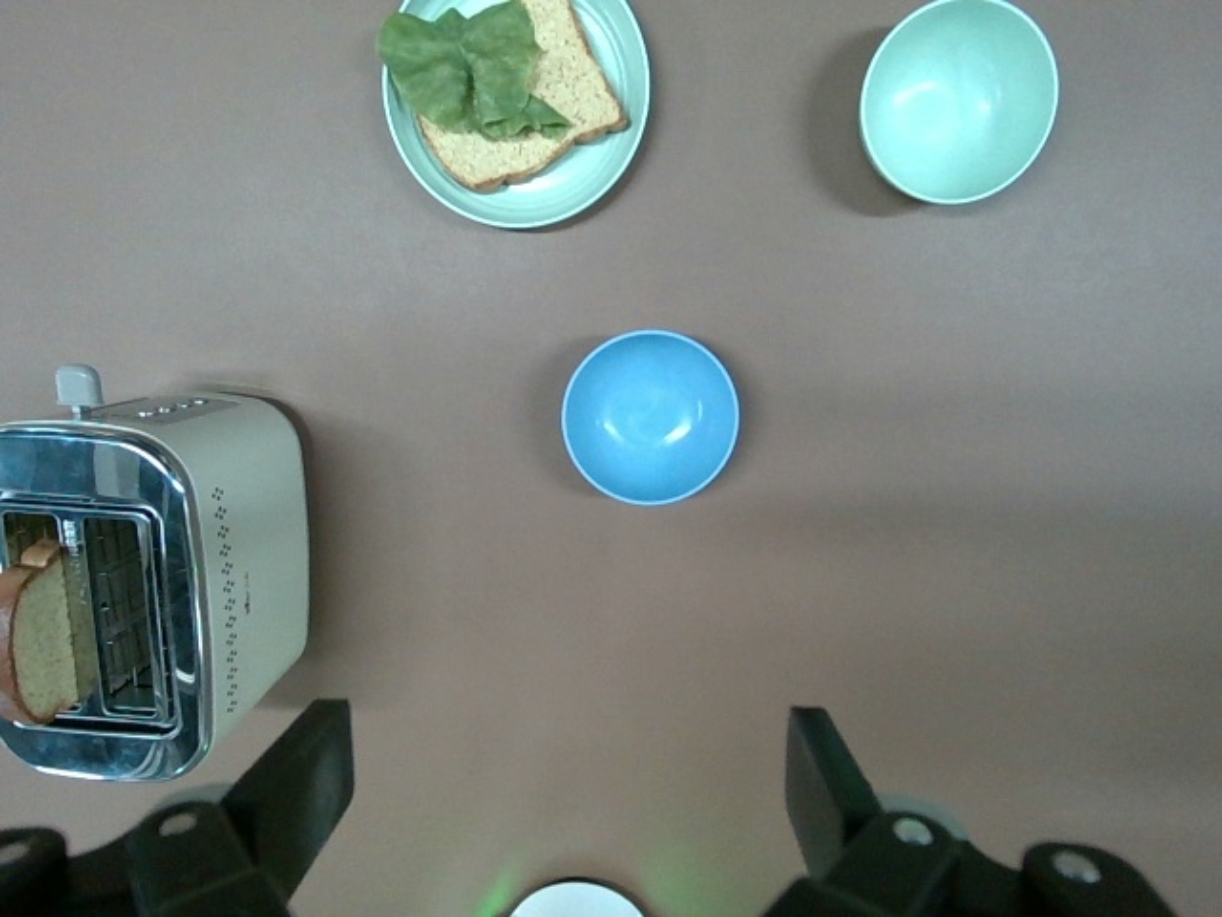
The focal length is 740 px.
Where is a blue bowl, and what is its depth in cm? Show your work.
Location: (652, 402)
Edges: (562, 418), (737, 418)
Size in the image = 737 - 562 = 175 px
Real size: about 13.8 cm
Distance = focal length * real size / size in the image = 740 * 13.8 / 175 = 58.4 cm
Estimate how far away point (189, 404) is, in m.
0.565
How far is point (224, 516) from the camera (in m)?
0.500
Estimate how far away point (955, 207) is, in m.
0.576
